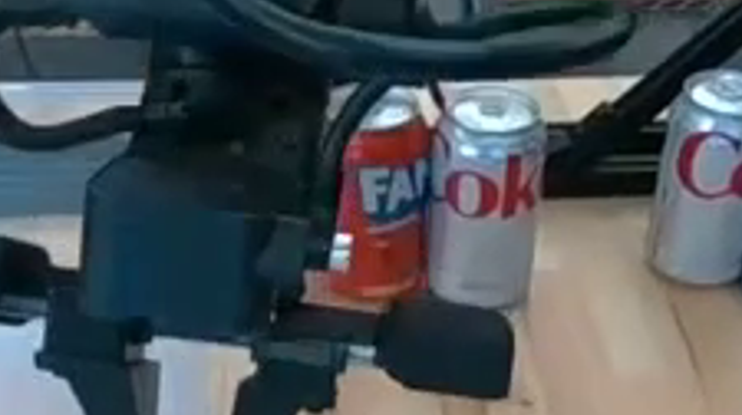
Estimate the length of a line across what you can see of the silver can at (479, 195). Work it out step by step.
Real span ≈ 6.2 cm
Edge pixels: (432, 190), (540, 202)
Span in the image = sqrt((540 - 432)^2 + (202 - 190)^2) = 109 px
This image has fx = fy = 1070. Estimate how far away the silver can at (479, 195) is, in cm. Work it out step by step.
Distance = focal length * real span / span in the image = 1070 * 6.2 / 109 = 60.9 cm
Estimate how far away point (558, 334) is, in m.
0.637
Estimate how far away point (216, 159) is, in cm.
29.6
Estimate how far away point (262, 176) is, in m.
0.291
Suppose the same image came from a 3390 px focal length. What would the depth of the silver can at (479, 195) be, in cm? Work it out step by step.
Distance = focal length * real span / span in the image = 3390 * 6.2 / 109 = 192.8 cm
